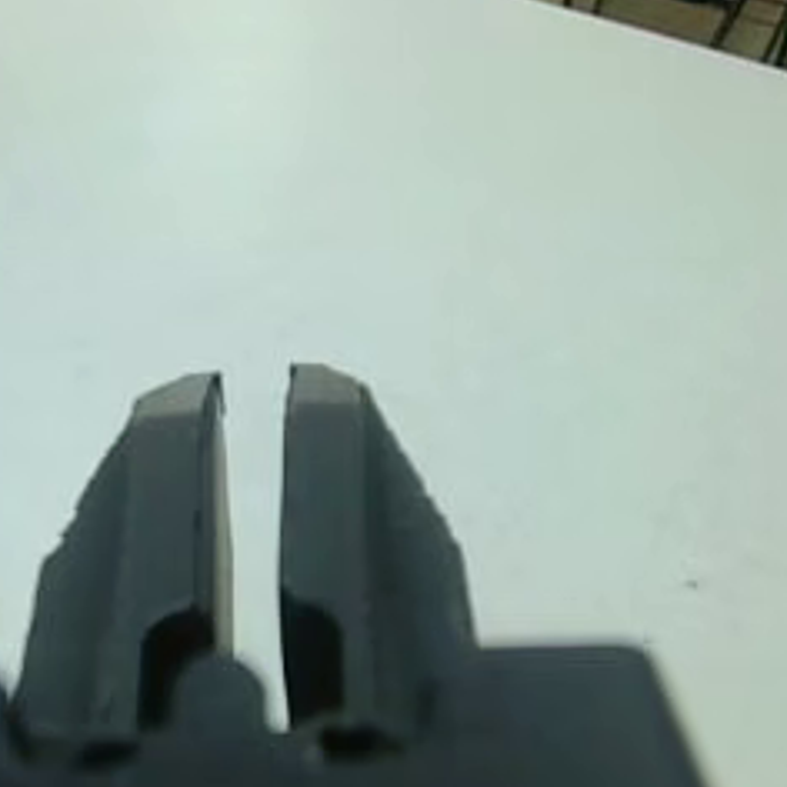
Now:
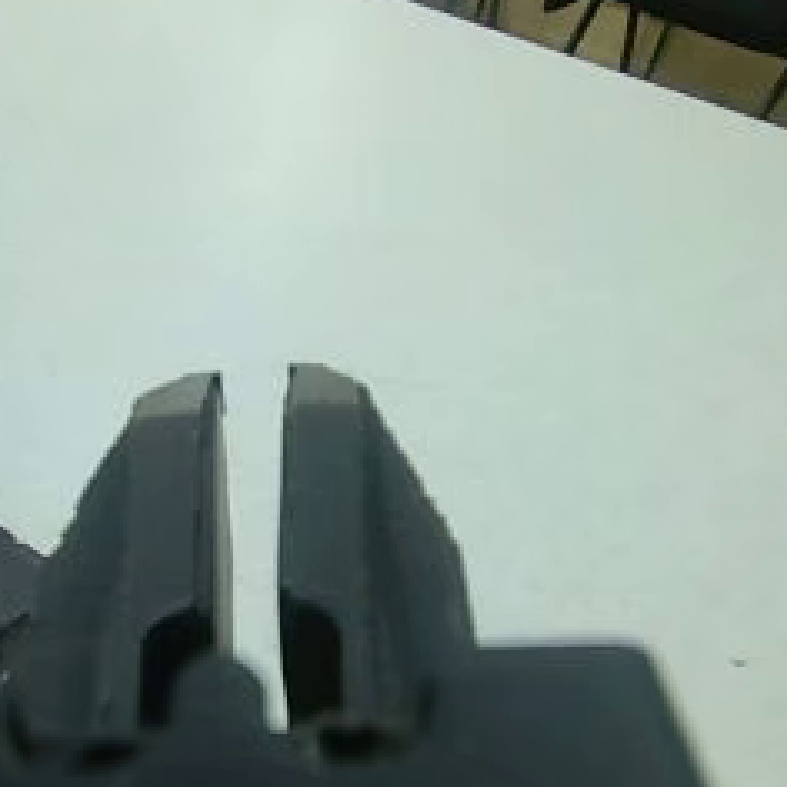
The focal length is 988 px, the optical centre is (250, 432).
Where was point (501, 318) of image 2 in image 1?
[467, 263]
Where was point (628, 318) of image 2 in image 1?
[595, 257]
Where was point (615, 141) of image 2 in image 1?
[568, 84]
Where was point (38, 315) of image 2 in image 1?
out of view
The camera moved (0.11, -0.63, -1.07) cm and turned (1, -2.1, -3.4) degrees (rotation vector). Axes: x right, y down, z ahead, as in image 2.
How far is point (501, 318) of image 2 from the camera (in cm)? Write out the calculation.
Match in image 1: (467, 263)
Lens distortion: small
Corrected for the turn = (467, 263) rotated by (-1, 2.1, 3.4) degrees = (514, 294)
Disparity in y = 294 - 318 = -24 px
Pixels from centre = 294 - 432 = -138 px
Depth = (focal length * move down - pixels from centre * move ahead) / disparity = (988 * (-0.63) - (-138) * (-1.07)) / (-24) = (-622.44 - 147.66) / (-24) = -770.1 / (-24) = 32.1 cm
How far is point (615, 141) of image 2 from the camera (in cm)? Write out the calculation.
Match in image 1: (568, 84)
Lens distortion: small
Corrected for the turn = (568, 84) rotated by (-1, 2.1, 3.4) degrees = (626, 120)
Disparity in y = 120 - 141 = -21 px
Pixels from centre = 120 - 432 = -312 px
Depth = (focal length * move down - pixels from centre * move ahead) / disparity = (988 * (-0.63) - (-312) * (-1.07)) / (-21) = (-622.44 - 333.84) / (-21) = -956.28 / (-21) = 45.5 cm
